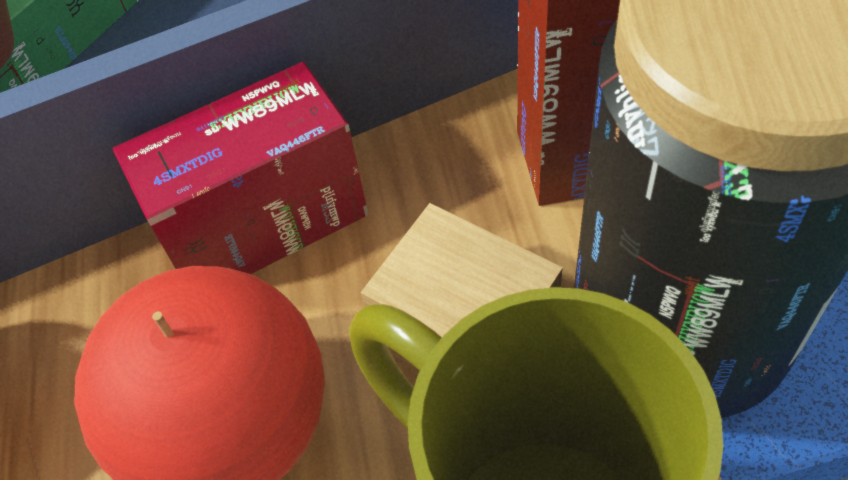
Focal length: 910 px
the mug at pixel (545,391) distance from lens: 256mm
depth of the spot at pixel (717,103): 181mm
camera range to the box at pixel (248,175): 298mm
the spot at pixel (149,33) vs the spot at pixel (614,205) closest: the spot at pixel (614,205)
